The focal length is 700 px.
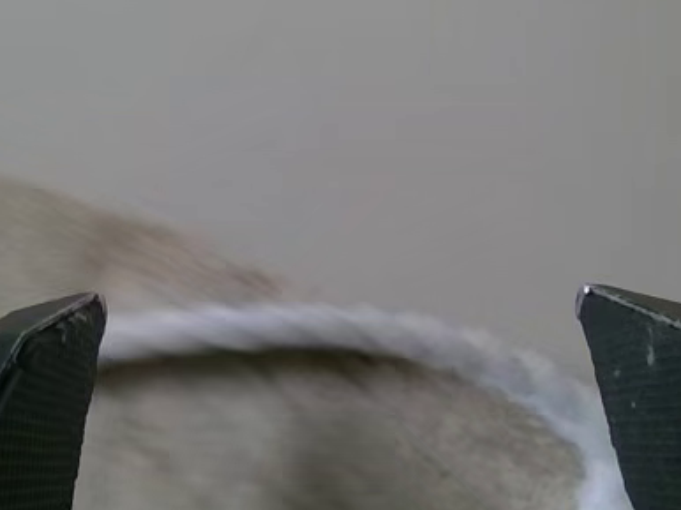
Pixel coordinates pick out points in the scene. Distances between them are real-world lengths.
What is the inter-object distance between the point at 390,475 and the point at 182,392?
0.140ft

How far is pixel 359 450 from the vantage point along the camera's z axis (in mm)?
131

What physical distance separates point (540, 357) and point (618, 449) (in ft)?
0.164

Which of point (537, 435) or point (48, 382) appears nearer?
point (48, 382)

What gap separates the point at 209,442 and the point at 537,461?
6.1 cm

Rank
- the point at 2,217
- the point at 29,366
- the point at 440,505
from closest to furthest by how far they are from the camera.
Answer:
the point at 29,366 < the point at 440,505 < the point at 2,217

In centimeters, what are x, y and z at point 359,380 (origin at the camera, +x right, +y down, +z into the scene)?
(0.4, 2.5, 14.0)

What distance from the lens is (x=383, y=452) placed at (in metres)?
0.131

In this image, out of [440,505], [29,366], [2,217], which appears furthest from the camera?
[2,217]

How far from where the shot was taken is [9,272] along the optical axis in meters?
0.153

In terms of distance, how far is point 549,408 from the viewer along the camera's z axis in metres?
0.138

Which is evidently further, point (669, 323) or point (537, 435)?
point (537, 435)

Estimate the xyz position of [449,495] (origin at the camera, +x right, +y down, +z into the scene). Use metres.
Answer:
(0.020, 0.043, 0.127)

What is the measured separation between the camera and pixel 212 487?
12.4 centimetres

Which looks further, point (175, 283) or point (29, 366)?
point (175, 283)

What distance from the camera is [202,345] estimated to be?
0.464ft

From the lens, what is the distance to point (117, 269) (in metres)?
0.155

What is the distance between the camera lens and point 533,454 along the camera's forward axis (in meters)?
0.132

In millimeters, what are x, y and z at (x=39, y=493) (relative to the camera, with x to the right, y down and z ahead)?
(-32, 26, 72)

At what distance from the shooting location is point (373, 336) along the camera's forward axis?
146 millimetres
